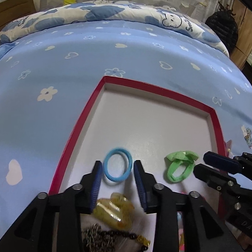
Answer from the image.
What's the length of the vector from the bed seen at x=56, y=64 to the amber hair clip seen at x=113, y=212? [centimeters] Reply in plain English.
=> roughly 32.3 centimetres
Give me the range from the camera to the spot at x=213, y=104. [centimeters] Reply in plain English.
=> About 22.9 centimetres from the camera.
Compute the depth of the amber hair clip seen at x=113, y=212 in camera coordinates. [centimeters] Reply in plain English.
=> Estimated at 8.9 centimetres.
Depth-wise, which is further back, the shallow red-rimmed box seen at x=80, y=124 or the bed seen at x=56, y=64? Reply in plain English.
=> Farther: the bed
